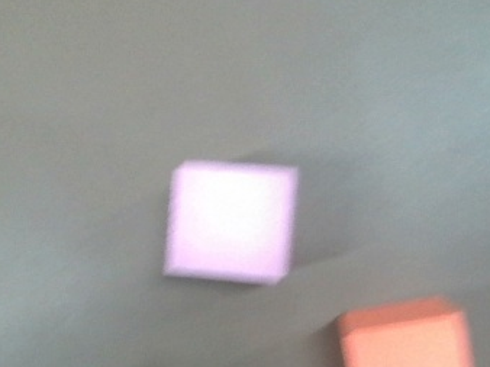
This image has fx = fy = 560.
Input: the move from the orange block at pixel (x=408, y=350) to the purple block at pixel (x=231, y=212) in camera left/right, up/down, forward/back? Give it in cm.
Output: Left by 9.3 cm, up by 7.3 cm, forward by 0.6 cm
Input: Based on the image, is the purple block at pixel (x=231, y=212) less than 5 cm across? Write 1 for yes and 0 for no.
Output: 0
